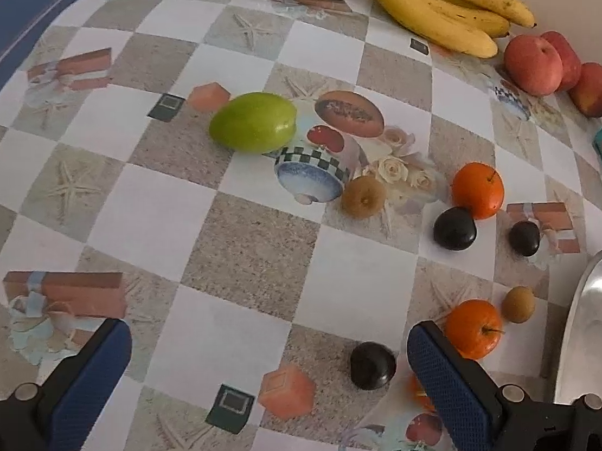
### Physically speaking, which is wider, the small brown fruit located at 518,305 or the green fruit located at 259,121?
The green fruit

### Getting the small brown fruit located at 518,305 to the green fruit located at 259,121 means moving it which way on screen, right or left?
Left

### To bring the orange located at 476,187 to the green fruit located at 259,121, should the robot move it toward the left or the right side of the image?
Left

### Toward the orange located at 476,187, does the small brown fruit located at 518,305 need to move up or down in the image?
Up

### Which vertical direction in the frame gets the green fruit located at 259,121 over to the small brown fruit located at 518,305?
Down

